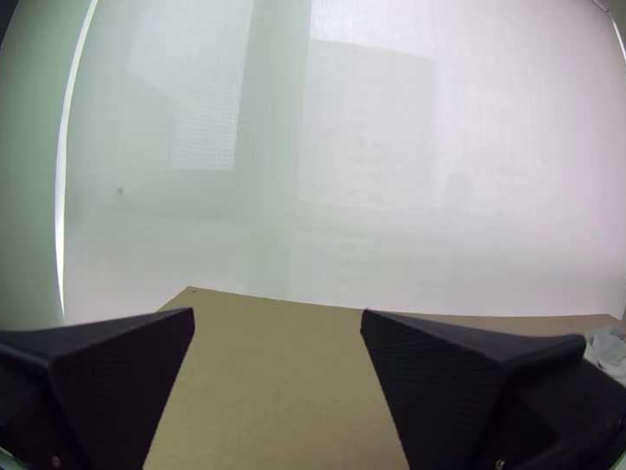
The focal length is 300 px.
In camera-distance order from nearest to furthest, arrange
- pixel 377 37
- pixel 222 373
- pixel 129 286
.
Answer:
pixel 222 373, pixel 377 37, pixel 129 286

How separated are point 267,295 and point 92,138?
1.806ft

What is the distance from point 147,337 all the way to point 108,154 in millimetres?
667

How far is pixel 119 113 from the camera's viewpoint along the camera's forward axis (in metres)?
0.534

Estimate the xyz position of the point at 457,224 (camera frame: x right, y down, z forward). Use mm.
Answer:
(302, -23, 575)

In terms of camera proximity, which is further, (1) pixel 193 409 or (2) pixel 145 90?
(2) pixel 145 90

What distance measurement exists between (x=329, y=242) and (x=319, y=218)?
49 millimetres

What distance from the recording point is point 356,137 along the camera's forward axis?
0.552 metres

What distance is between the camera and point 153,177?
1.820 ft

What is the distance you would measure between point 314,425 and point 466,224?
1.645 feet

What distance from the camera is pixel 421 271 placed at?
0.584 metres

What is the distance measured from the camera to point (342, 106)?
544 millimetres

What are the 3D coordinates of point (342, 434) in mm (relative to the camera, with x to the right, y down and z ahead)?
(33, 187, 237)

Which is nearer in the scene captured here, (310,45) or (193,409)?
(193,409)

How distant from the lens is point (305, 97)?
0.540 m

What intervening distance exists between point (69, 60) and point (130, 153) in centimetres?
40.3

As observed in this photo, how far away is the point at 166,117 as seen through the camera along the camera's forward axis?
1.770 feet

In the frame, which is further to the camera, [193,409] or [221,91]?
[221,91]

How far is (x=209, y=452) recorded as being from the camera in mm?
190

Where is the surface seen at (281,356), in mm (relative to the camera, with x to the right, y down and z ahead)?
(-39, 159, 371)

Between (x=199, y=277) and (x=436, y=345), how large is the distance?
1.900 feet

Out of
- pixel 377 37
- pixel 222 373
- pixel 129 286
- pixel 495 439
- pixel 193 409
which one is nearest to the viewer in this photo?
pixel 495 439

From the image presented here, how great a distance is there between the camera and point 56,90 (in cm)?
51.9
